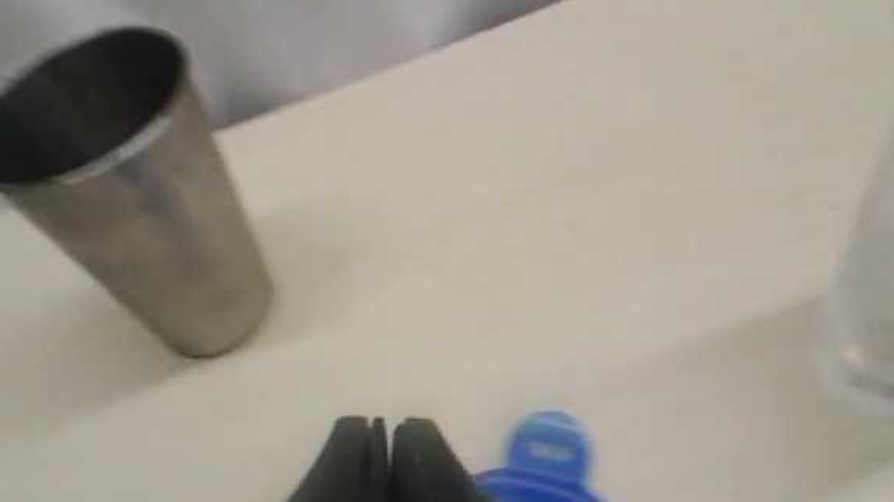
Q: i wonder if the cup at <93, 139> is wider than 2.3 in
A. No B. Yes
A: B
